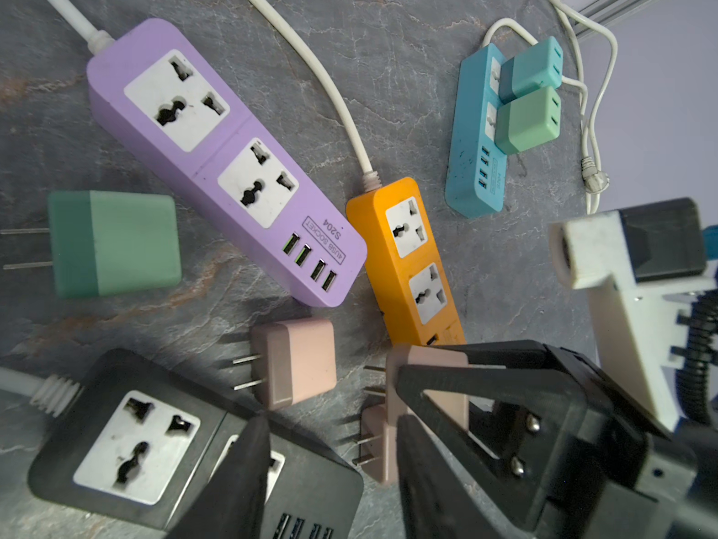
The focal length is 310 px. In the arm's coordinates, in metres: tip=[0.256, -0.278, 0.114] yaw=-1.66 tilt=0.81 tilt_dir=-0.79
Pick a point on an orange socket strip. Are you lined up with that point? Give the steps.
Orange socket strip: at (387, 215)
Going straight down, the gripper lands at: (224, 374)
Gap right in the image ≈ 0.098 m
Gap up in the image ≈ 0.093 m
Image right, in the arm's axes = (cos(yaw), sin(yaw)) = (cos(-1.66), sin(-1.66)) = (-0.089, -0.996)
Image up, in the arm's axes = (-sin(yaw), cos(yaw)) = (0.996, -0.089)
Move = gap right × image right + gap up × image up = 0.098 × (-0.089, -0.996) + 0.093 × (0.996, -0.089) = (0.084, -0.106) m
New position = tip + move = (0.256, -0.278) + (0.084, -0.106) = (0.340, -0.384) m
Length of the move = √(0.084² + (-0.106)²) = 0.135 m
Lined up (within 0.02 m)? 0.135 ≥ 0.02, so no
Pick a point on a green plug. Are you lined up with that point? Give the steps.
Green plug: at (527, 122)
Going straight down, the gripper lands at: (224, 374)
Gap right in the image ≈ 0.239 m
Gap up in the image ≈ 0.184 m
Image right, in the arm's axes = (cos(yaw), sin(yaw)) = (cos(-1.66), sin(-1.66)) = (-0.089, -0.996)
Image up, in the arm's axes = (-sin(yaw), cos(yaw)) = (0.996, -0.089)
Move = gap right × image right + gap up × image up = 0.239 × (-0.089, -0.996) + 0.184 × (0.996, -0.089) = (0.162, -0.254) m
New position = tip + move = (0.256, -0.278) + (0.162, -0.254) = (0.418, -0.532) m
Length of the move = √(0.162² + (-0.254)²) = 0.301 m
Lined up (within 0.02 m)? 0.301 ≥ 0.02, so no
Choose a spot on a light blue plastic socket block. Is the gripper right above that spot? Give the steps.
Light blue plastic socket block: at (478, 162)
Going straight down, the gripper lands at: (224, 374)
Gap right in the image ≈ 0.211 m
Gap up in the image ≈ 0.153 m
Image right, in the arm's axes = (cos(yaw), sin(yaw)) = (cos(-1.66), sin(-1.66)) = (-0.089, -0.996)
Image up, in the arm's axes = (-sin(yaw), cos(yaw)) = (0.996, -0.089)
Move = gap right × image right + gap up × image up = 0.211 × (-0.089, -0.996) + 0.153 × (0.996, -0.089) = (0.134, -0.224) m
New position = tip + move = (0.256, -0.278) + (0.134, -0.224) = (0.390, -0.502) m
Length of the move = √(0.134² + (-0.224)²) = 0.261 m
Lined up (within 0.02 m)? 0.261 ≥ 0.02, so no
